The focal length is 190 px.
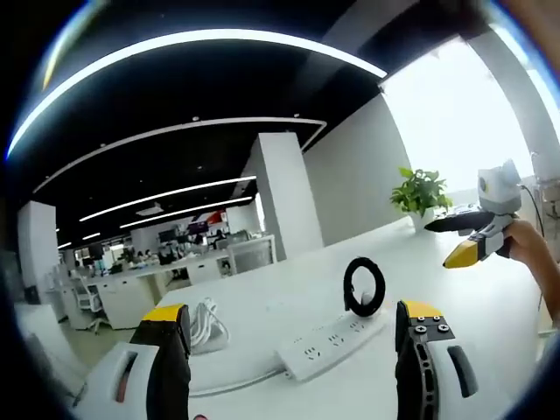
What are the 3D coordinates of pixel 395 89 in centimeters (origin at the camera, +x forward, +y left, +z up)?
(173.5, -146.0, 179.3)

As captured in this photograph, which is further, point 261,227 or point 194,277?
point 261,227

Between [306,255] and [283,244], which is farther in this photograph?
[283,244]

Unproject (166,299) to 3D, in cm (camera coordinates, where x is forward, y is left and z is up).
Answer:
(65.5, 55.3, -35.8)

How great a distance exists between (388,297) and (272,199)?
2621mm

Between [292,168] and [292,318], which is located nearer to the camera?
[292,318]

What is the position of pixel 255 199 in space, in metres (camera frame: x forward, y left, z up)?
(5.164, 0.910, 0.593)

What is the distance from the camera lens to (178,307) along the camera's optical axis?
0.299 feet

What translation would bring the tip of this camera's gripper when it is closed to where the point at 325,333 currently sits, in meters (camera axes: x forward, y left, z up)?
(0.128, -0.061, -0.130)

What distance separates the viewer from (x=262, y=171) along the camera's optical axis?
119.61 inches

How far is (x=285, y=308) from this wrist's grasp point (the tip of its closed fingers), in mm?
370

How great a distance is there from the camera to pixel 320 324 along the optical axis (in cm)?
33.5

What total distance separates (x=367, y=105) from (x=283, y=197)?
6.478 ft

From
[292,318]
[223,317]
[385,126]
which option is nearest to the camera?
[292,318]

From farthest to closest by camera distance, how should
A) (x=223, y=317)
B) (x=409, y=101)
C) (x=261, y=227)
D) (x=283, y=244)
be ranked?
(x=261, y=227) → (x=283, y=244) → (x=409, y=101) → (x=223, y=317)

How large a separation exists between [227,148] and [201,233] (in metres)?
2.76

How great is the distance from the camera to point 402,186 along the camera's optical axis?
862 millimetres

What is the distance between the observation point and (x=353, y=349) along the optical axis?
0.23m

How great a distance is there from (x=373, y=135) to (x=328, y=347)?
273.4cm

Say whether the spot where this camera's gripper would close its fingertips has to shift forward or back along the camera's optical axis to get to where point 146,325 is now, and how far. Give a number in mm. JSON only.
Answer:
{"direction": "back", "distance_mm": 61}

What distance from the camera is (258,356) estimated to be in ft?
0.86

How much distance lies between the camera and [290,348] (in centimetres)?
23.3

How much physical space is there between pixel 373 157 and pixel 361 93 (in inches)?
41.80

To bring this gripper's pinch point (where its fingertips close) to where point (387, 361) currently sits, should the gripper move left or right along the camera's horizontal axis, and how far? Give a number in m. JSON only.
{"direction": "right", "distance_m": 0.140}

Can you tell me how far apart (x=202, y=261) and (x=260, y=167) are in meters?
1.80

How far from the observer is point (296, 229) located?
2983mm

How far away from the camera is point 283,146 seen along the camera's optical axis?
2971mm
